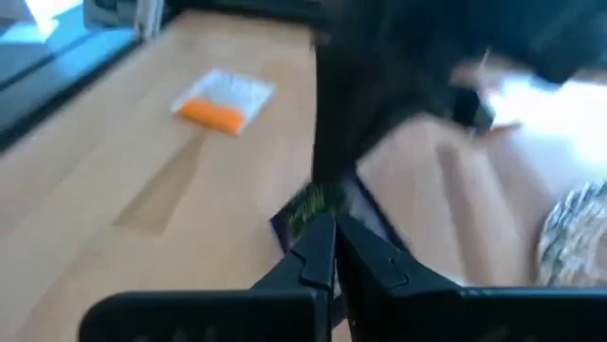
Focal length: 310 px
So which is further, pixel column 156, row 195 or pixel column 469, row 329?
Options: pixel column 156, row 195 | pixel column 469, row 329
pixel column 156, row 195
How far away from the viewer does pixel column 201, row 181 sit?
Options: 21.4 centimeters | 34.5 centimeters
21.4 centimeters
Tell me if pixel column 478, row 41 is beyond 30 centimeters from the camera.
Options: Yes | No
No
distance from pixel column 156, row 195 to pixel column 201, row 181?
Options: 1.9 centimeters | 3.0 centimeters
3.0 centimeters
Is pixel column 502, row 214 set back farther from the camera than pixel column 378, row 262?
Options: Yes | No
Yes
